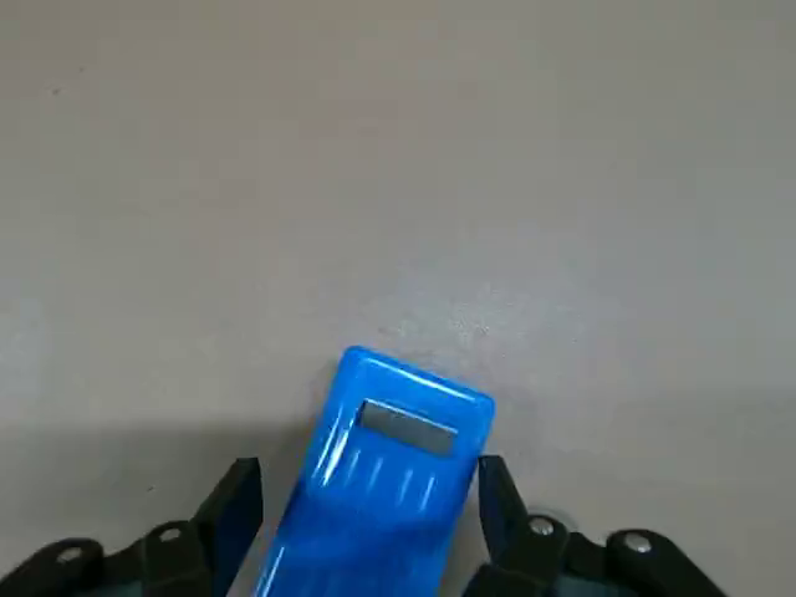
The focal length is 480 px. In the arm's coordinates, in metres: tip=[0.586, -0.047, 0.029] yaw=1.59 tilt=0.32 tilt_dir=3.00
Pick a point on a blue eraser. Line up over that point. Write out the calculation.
Blue eraser: at (379, 479)
Where the gripper would land: (373, 469)
Error right in the image ≈ 0.002 m
Error up in the image ≈ -0.001 m
Image right, in the arm's axes = (cos(yaw), sin(yaw)) = (cos(1.59), sin(1.59)) = (-0.019, 1.000)
Image up, in the arm's axes = (-sin(yaw), cos(yaw)) = (-1.000, -0.019)
Move = error right * image right + error up * image up = 0.002 * (-0.019, 1.000) + (-0.001) * (-1.000, -0.019) = (0.001, 0.002) m
New position = tip + move = (0.586, -0.047) + (0.001, 0.002) = (0.587, -0.045) m
Distance to move = sqrt(0.001^2 + 0.002^2) = 0.002 m
Already lined up (within 0.02 m)? 0.002 < 0.02, so yes
